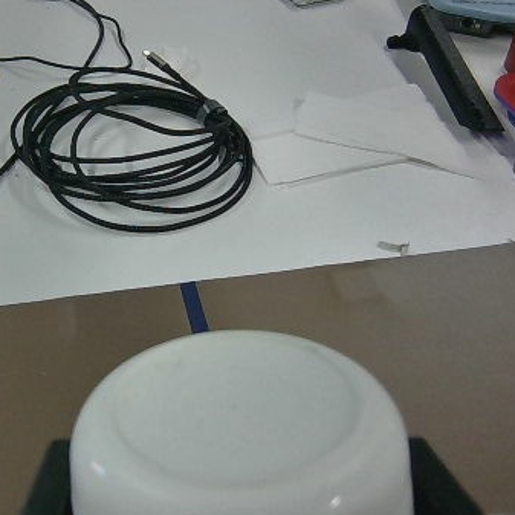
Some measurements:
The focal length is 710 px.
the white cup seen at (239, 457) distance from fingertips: 5.3 centimetres
